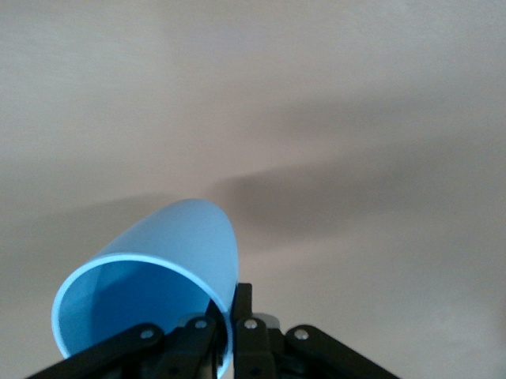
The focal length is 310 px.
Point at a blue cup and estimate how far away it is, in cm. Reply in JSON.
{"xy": [159, 274], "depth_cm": 20.2}
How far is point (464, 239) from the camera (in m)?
0.350
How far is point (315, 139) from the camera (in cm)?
29.5
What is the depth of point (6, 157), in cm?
28.0
